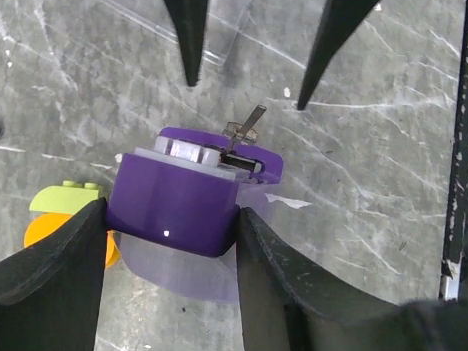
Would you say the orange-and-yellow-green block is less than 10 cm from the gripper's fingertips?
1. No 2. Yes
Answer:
1
